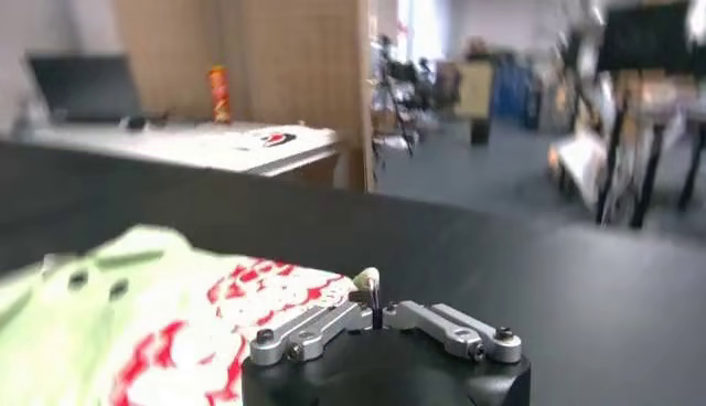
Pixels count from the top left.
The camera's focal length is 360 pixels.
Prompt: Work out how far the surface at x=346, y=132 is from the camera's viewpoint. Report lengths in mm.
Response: Somewhere near 1156 millimetres.

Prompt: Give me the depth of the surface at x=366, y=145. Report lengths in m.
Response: 1.118 metres or so.

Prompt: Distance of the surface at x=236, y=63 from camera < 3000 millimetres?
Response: Yes

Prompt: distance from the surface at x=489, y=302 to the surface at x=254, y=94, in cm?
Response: Straight line: 143.0 centimetres.

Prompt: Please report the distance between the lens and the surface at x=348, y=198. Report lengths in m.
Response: The camera is 0.483 metres from the surface at x=348, y=198.

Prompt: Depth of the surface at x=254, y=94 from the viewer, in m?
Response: Roughly 1.477 metres from the viewpoint.

